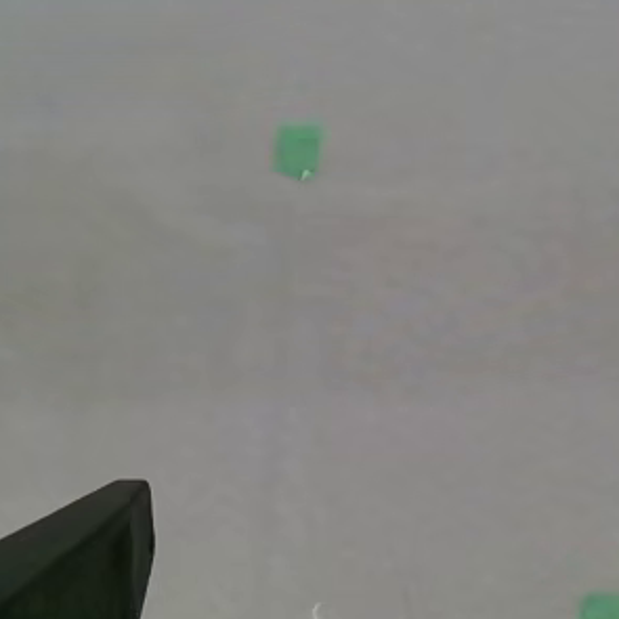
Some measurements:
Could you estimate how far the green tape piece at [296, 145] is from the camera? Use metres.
roughly 0.347 m
